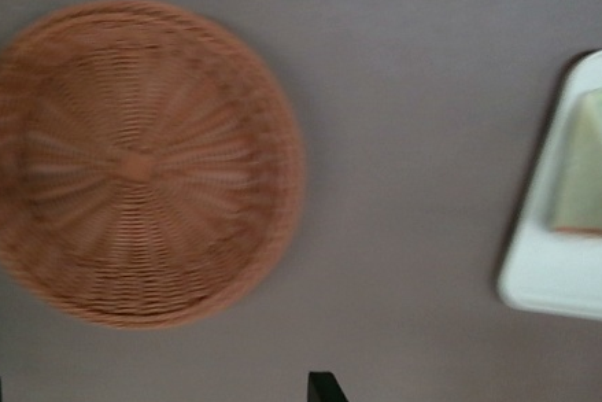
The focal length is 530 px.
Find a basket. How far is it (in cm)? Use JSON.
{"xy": [133, 170], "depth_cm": 49.2}
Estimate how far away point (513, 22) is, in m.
0.477
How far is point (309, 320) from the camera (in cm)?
55.0
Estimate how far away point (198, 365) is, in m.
0.561
